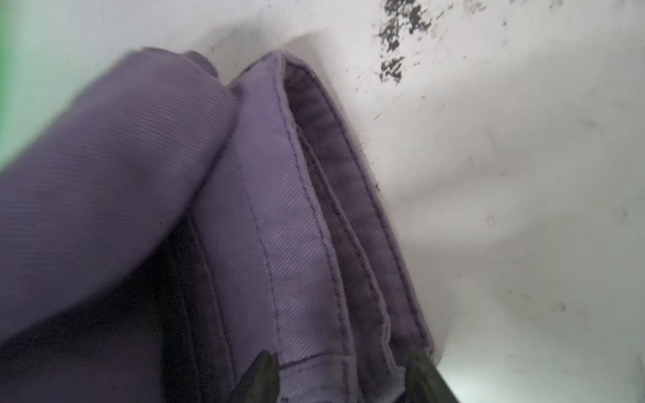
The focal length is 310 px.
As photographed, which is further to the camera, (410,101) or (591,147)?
(410,101)

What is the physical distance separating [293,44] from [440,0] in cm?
8.0

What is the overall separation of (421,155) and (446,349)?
75mm

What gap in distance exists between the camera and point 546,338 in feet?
0.347

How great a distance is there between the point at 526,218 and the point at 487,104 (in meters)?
0.045

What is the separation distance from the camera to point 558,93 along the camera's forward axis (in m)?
0.110

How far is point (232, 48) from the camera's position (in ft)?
0.639

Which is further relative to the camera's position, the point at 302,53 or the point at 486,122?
the point at 302,53

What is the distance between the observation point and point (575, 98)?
10.8cm

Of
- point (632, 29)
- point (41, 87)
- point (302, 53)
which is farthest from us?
point (41, 87)

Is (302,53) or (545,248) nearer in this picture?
(545,248)

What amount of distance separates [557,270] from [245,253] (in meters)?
0.117

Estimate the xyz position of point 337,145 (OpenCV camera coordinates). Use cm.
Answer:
(0.7, -2.5, 14.4)

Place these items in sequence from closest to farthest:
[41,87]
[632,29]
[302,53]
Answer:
[632,29]
[302,53]
[41,87]

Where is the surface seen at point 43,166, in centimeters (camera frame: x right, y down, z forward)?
(-9.5, -1.2, 11.1)

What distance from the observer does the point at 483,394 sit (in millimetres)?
114

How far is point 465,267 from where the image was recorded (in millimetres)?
120

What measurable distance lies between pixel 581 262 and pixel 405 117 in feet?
0.275

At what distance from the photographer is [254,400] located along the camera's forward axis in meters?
0.075

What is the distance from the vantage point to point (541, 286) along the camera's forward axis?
0.108 meters

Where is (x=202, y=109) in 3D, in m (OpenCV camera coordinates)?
(-0.047, -0.034, 0.124)

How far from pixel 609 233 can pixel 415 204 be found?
0.066 meters

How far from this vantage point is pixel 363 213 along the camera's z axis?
0.447 feet
